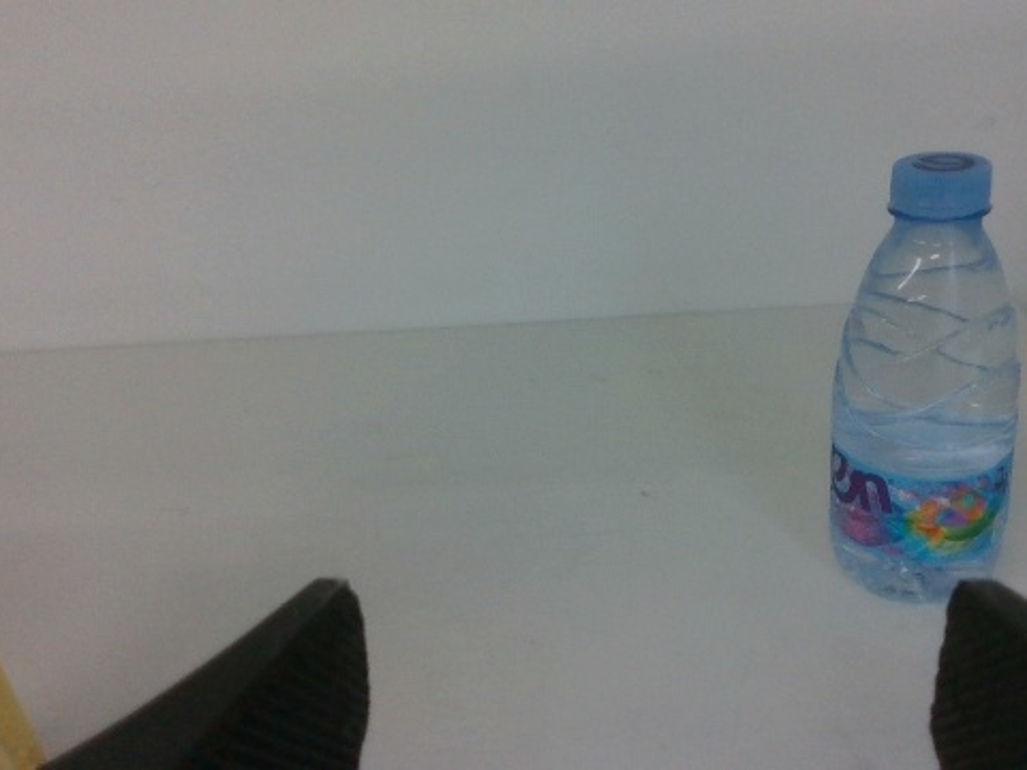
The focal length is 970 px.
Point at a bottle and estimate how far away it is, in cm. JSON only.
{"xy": [929, 371], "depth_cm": 33.6}
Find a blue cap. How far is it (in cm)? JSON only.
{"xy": [942, 180], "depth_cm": 31.4}
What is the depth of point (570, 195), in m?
0.617
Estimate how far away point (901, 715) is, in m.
0.334
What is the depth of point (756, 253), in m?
0.632
